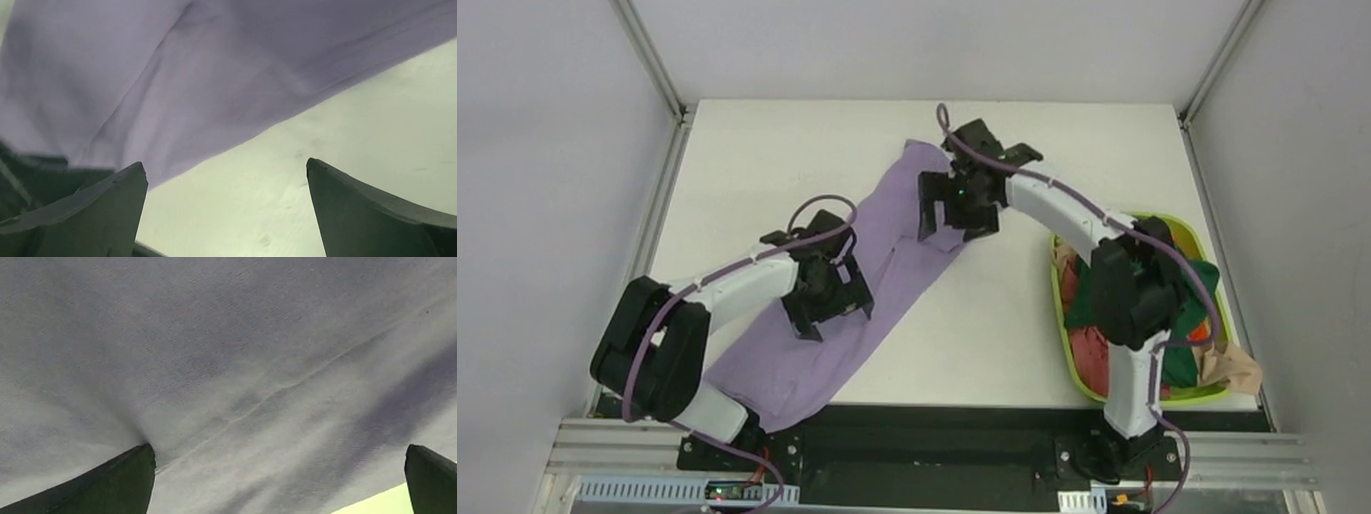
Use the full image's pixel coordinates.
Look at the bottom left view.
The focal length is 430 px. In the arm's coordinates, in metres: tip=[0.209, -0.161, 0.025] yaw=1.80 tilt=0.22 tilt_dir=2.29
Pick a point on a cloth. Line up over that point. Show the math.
Cloth: pixel (259, 279)
Where the gripper would land: (268, 435)
Gap right in the picture: about -0.001 m
Gap up in the picture: about 0.062 m
Picture right, in the arm's axes = (cos(yaw), sin(yaw)) = (cos(1.80), sin(1.80)) = (-0.227, 0.974)
Picture up, in the arm's axes = (-sin(yaw), cos(yaw)) = (-0.974, -0.227)
Move = gap right * picture right + gap up * picture up = -0.001 * (-0.227, 0.974) + 0.062 * (-0.974, -0.227) = (-0.060, -0.015) m
Target = tip + move = (0.209, -0.161) + (-0.060, -0.015) = (0.149, -0.176) m
Length of the move = sqrt((-0.060)^2 + (-0.015)^2) = 0.062 m
Lined up before the move (within 0.02 m)? 0.062 >= 0.02, so no
